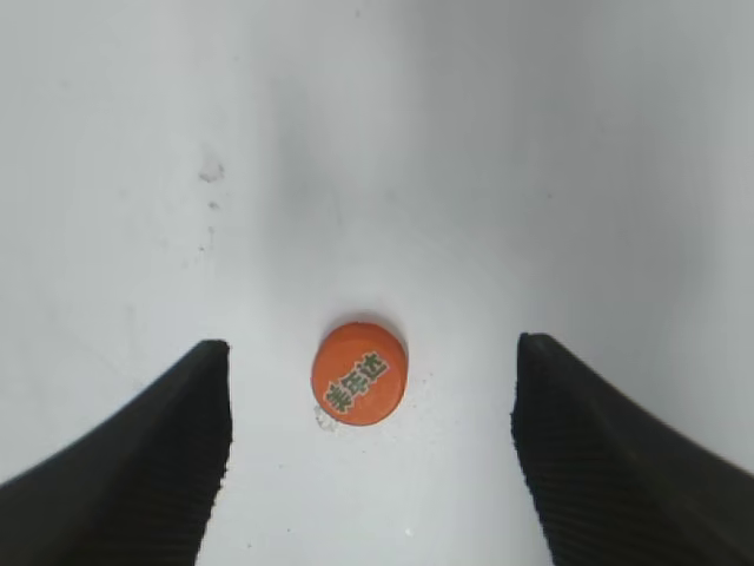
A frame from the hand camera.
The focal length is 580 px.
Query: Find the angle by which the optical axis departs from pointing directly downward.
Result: 17 degrees
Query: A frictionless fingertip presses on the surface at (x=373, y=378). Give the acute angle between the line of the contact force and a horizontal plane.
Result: 84 degrees
